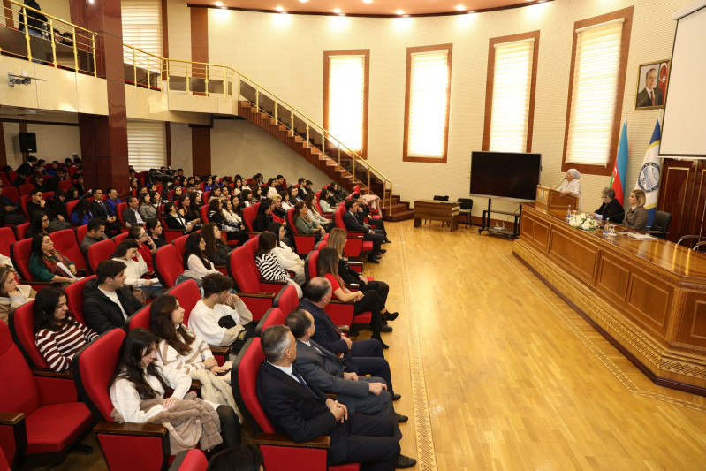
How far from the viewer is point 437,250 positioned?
889 centimetres

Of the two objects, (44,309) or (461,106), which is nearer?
(44,309)

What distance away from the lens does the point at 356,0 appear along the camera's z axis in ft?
37.1

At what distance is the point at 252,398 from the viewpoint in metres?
2.22

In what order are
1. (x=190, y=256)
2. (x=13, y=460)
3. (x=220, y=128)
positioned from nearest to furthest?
(x=13, y=460), (x=190, y=256), (x=220, y=128)

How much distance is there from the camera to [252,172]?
14156mm

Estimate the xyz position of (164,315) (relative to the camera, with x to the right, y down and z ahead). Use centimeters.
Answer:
(-114, 48, 285)

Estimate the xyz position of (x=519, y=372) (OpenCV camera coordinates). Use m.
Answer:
(1.44, 1.19, 4.09)

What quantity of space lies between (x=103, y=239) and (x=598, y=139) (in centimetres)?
838

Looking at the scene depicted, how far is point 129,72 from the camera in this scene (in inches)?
376

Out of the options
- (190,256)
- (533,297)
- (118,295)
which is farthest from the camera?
(533,297)

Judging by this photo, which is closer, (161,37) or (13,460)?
(13,460)

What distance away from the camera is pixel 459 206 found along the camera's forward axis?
11.5 m

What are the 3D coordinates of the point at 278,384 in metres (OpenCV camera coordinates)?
(-0.36, 0.72, 2.26)

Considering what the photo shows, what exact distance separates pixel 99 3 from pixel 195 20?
229 inches

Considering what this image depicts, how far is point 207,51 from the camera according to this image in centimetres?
1342

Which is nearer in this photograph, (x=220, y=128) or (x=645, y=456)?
(x=645, y=456)

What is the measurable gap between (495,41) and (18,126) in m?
12.6

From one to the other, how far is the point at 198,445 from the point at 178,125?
13.4 m

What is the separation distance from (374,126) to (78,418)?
11.4 meters

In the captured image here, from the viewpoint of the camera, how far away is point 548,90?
10039 millimetres

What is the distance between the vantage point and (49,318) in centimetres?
273

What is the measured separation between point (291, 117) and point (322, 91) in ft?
3.80
